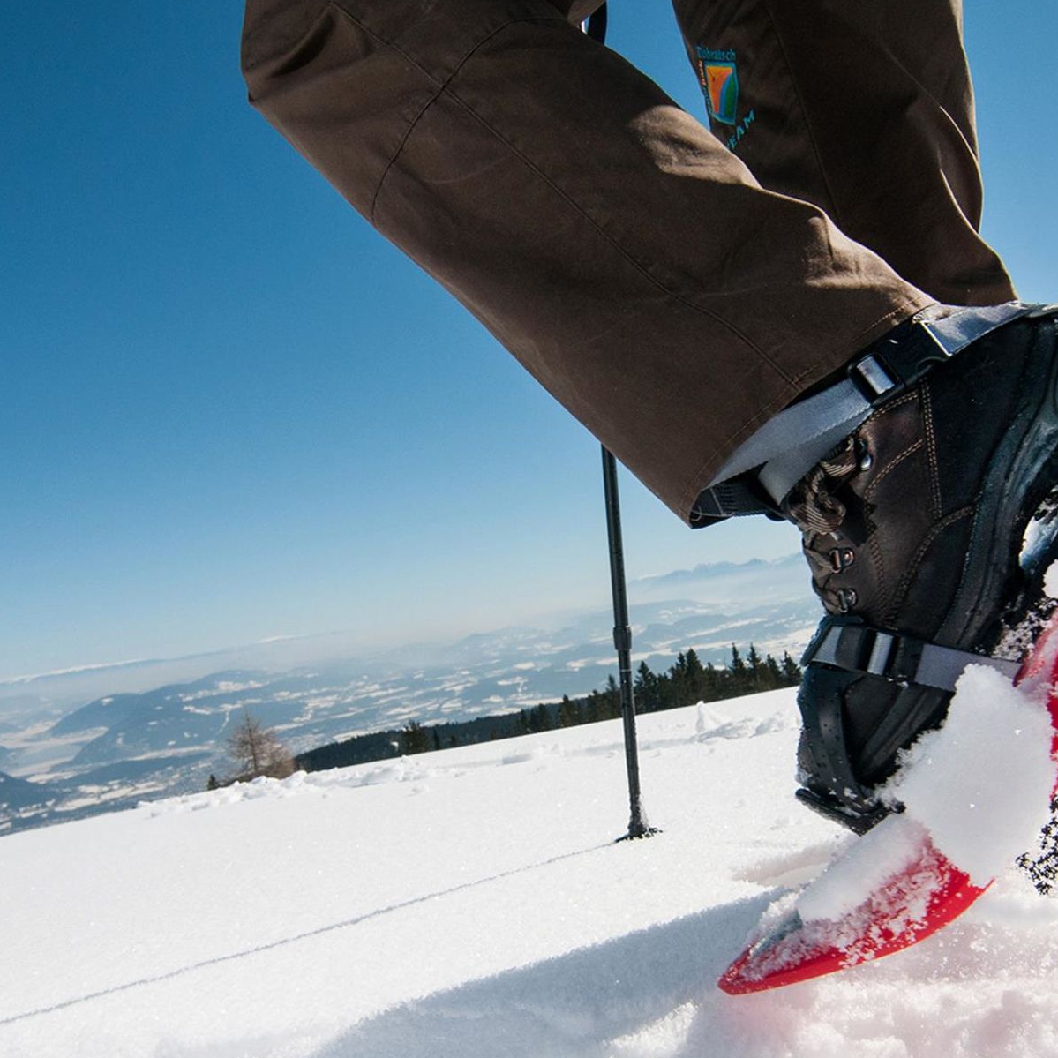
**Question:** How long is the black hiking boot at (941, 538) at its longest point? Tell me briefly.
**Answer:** 27.4 centimetres or so.

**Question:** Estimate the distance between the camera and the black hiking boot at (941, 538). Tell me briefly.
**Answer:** 51.7 centimetres.

